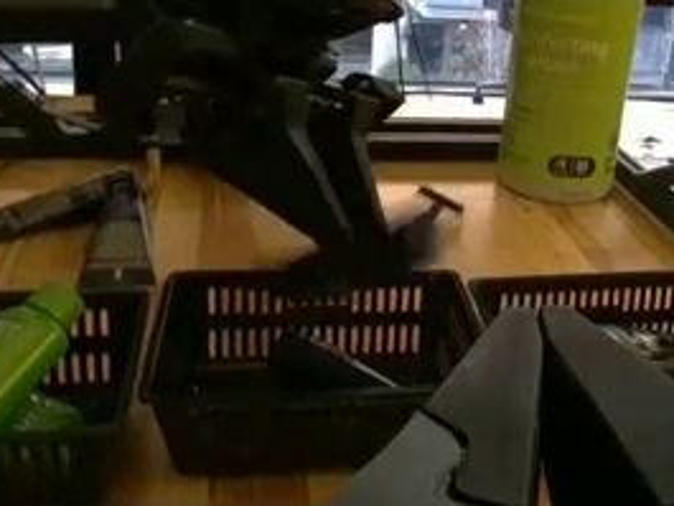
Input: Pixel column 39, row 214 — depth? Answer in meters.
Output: ~0.604 meters.
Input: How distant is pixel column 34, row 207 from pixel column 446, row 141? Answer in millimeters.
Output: ~357 millimeters.
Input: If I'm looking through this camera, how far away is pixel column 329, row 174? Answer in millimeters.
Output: ~408 millimeters.
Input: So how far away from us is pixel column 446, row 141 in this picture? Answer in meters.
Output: ~0.769 meters.
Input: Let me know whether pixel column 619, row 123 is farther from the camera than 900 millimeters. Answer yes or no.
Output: No.
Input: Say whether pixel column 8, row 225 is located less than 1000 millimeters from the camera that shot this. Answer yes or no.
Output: Yes.
